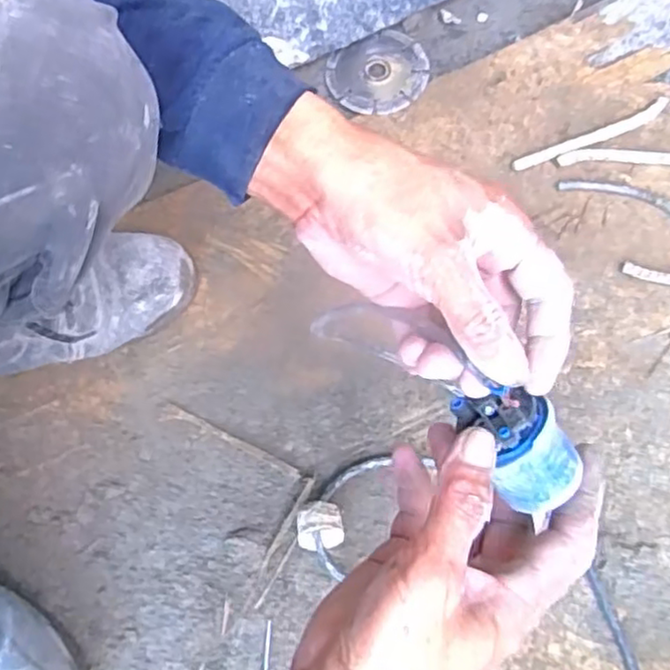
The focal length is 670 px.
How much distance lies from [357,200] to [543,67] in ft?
1.698

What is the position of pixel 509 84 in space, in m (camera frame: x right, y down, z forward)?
(0.184, -0.265, 0.699)

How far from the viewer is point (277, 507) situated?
57.7 centimetres

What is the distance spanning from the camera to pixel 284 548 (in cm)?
56.5

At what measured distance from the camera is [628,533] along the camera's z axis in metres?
0.555

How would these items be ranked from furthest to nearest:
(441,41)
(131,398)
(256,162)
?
1. (441,41)
2. (131,398)
3. (256,162)

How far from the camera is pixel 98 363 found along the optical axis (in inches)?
24.31

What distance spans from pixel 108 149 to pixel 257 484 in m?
0.406

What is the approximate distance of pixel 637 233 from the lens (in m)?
0.642

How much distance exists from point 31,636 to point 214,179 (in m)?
0.399

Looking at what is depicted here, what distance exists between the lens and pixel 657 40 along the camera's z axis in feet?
2.295

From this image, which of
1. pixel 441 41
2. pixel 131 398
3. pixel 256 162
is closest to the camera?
pixel 256 162

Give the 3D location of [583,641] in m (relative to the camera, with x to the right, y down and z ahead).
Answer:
(0.186, 0.230, 0.533)

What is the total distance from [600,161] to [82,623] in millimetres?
634

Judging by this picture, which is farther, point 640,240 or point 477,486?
point 640,240

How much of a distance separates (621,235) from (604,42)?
221mm

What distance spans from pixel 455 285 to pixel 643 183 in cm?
46.4

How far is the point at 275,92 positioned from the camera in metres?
0.291

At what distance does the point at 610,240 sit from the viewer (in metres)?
0.641

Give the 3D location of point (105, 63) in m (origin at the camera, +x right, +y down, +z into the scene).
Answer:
(-0.081, -0.095, 0.224)

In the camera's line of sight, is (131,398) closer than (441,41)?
Yes

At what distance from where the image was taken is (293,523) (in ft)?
1.861

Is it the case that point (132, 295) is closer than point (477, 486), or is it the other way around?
point (477, 486)
